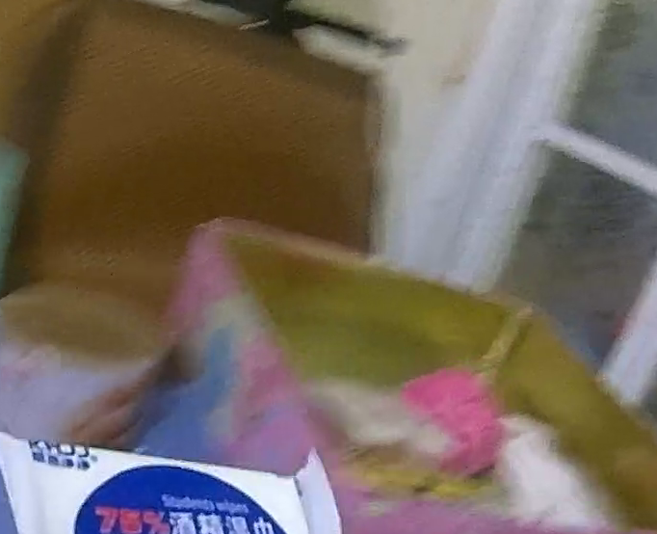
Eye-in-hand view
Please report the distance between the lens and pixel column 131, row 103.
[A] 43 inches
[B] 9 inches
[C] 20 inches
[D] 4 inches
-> C
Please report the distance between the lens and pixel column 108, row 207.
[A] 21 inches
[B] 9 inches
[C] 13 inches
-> A
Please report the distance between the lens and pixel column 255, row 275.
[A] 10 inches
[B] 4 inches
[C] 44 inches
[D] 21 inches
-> D
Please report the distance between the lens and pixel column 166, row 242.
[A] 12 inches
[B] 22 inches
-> B
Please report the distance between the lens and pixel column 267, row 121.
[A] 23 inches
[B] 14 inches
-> A
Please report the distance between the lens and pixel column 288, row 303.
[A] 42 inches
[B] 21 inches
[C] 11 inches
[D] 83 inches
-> B
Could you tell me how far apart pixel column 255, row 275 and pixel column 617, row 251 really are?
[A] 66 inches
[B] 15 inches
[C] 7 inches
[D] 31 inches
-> B
